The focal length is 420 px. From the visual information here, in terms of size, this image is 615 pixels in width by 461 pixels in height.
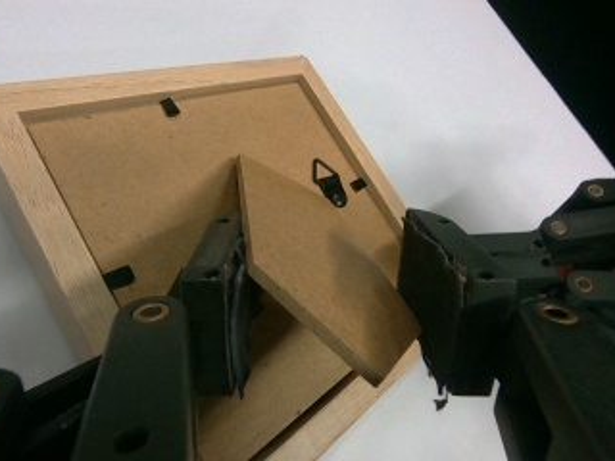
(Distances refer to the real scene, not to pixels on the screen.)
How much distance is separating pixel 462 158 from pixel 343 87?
0.09 m

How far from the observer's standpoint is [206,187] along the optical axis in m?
0.12

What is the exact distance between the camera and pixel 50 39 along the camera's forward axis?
148 millimetres

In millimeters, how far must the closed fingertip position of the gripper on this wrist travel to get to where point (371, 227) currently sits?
45

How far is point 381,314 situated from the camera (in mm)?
82

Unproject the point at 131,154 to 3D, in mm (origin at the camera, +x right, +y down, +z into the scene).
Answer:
(-45, -19, 105)

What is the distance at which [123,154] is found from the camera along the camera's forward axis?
0.10 metres

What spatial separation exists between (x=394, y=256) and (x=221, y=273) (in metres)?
0.10

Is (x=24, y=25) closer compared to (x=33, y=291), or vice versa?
(x=33, y=291)

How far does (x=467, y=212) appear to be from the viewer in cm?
24.4

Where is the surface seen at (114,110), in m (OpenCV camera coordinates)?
(-0.051, -0.032, 0.108)

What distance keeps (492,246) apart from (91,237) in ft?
0.39

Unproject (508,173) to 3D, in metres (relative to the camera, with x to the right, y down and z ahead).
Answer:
(0.138, -0.039, 0.293)

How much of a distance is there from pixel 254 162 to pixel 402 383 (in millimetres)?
105

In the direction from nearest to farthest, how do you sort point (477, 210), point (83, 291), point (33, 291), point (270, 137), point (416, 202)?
point (83, 291) → point (33, 291) → point (270, 137) → point (416, 202) → point (477, 210)

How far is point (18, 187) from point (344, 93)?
7.02 inches

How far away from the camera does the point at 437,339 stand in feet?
0.25

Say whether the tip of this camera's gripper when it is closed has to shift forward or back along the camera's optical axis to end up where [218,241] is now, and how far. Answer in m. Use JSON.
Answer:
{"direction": "back", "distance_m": 0.030}

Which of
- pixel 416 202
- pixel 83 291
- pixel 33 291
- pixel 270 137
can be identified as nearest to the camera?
pixel 83 291

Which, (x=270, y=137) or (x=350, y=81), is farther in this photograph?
(x=350, y=81)

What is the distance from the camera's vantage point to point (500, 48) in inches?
15.55

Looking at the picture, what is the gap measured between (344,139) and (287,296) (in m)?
0.11

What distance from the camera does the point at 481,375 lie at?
0.231 ft

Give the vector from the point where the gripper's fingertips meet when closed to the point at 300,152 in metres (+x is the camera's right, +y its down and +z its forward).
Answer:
(-0.008, -0.030, 0.038)

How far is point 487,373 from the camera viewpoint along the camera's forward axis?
0.232 ft

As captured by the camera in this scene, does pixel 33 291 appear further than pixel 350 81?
No

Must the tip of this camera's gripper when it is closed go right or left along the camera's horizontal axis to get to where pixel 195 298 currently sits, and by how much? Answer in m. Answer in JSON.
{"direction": "left", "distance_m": 0.024}
